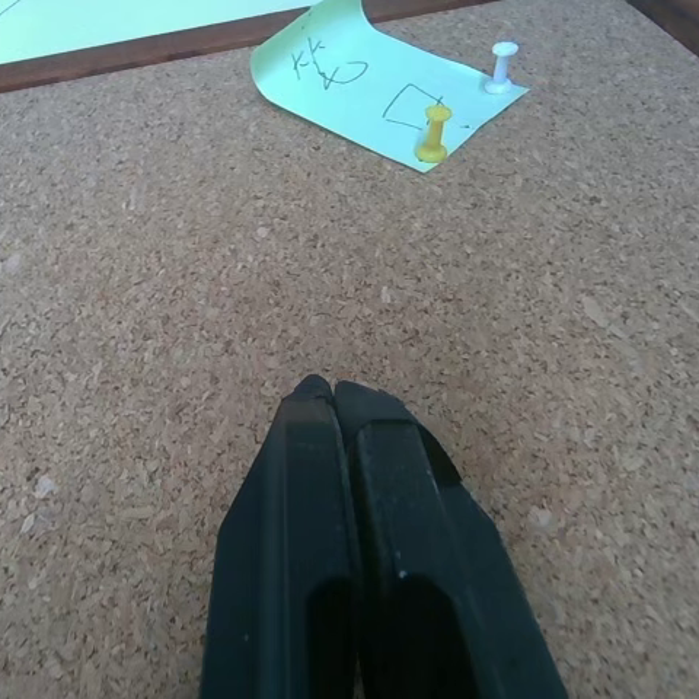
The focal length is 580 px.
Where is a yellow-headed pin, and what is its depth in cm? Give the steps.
Pixel: (434, 131)
Opposite edges: (430, 161), (436, 103)
Span in pixels = √((436 - 430)² + (161 - 103)²) = 58 px
Real span ≈ 1.4 cm
Distance from the camera = focal length × real span / span in pixels = 580 × 1.4 / 58 = 14.0 cm
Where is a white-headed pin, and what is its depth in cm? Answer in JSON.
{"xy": [503, 63], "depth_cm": 15.9}
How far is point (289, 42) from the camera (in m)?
0.188
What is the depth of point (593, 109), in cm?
15.4
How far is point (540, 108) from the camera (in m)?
0.157
